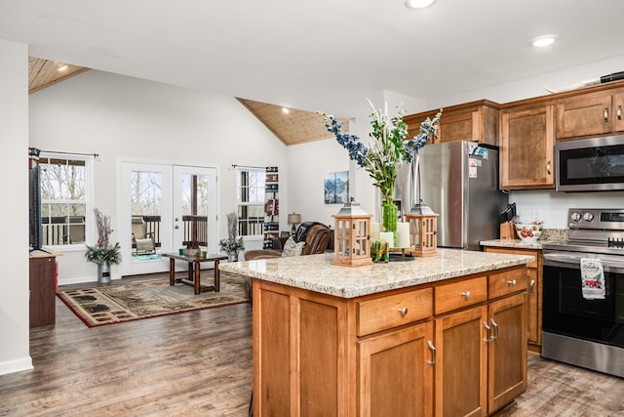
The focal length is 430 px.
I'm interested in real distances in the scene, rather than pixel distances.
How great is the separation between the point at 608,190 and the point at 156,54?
375cm

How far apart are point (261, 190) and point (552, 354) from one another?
21.8 ft

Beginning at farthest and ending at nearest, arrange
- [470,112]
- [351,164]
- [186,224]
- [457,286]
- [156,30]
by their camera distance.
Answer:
[186,224] → [351,164] → [470,112] → [156,30] → [457,286]

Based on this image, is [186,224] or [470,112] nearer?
[470,112]

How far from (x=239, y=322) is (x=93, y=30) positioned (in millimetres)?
2907

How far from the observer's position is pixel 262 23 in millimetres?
2883

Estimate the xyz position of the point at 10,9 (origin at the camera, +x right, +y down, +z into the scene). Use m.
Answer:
(-1.84, -1.21, 2.61)

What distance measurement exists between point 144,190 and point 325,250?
144 inches

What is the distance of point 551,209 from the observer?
12.8 feet

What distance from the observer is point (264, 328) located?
204 cm

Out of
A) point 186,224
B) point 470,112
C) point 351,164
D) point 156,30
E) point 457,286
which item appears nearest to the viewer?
point 457,286

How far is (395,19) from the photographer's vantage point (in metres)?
2.80

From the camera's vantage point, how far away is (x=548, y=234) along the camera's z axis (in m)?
3.88

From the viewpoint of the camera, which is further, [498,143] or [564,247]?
[498,143]

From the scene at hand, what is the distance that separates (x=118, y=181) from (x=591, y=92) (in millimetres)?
6696

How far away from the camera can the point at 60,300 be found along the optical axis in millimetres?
5543

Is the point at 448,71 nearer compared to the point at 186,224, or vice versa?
the point at 448,71

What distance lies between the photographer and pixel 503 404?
239 centimetres

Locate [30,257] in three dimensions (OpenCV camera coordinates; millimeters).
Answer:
(-2763, 479, 4207)

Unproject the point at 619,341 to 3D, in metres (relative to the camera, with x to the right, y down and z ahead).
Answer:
(2.14, 0.92, 2.97)

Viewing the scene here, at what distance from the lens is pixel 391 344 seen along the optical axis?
68.9 inches

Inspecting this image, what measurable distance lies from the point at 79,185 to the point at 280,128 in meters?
3.95

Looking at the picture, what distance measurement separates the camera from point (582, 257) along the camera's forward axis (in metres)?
3.10
